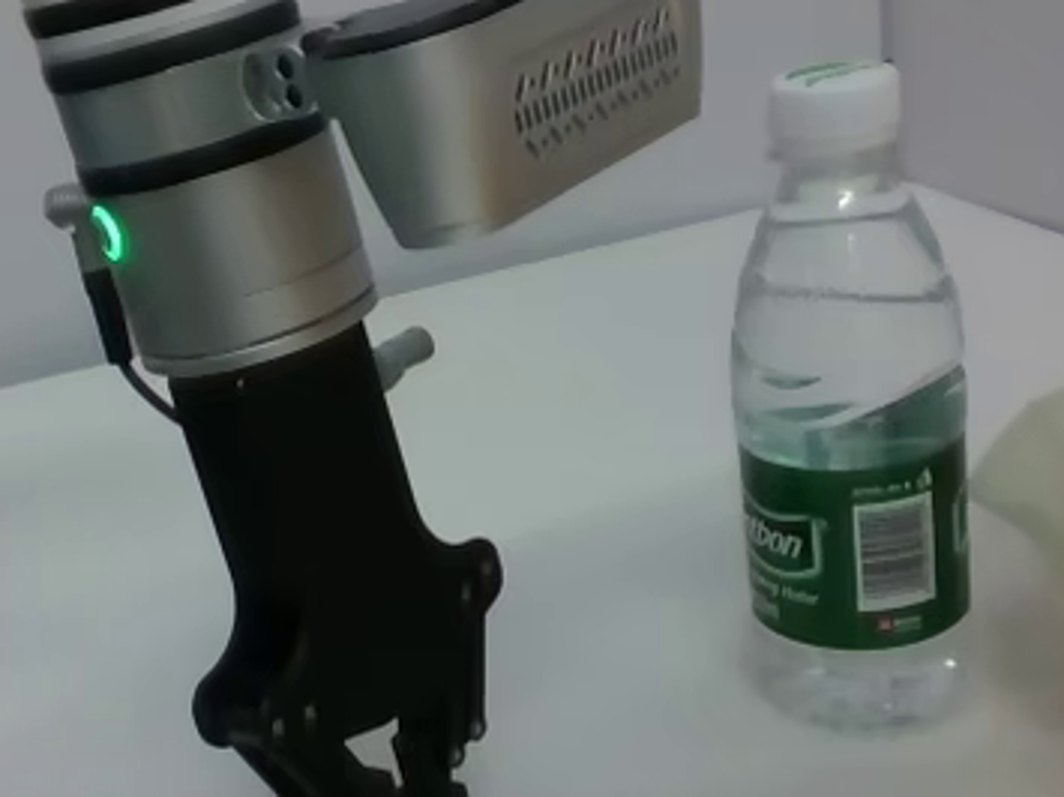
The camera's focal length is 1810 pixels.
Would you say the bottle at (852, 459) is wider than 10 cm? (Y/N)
N

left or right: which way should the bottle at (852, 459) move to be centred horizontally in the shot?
left

